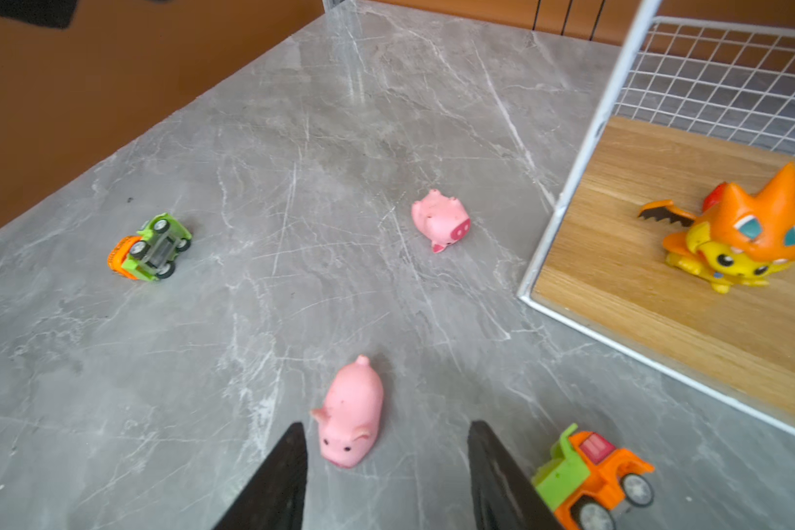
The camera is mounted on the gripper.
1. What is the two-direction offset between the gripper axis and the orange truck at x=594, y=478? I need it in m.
0.088 m right, 0.055 m down
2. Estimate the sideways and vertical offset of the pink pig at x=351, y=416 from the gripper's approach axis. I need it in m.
0.016 m left, 0.057 m down
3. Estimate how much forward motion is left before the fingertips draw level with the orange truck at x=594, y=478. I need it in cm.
About 2.0 cm
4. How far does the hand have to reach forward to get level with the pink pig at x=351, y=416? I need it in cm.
About 5.1 cm
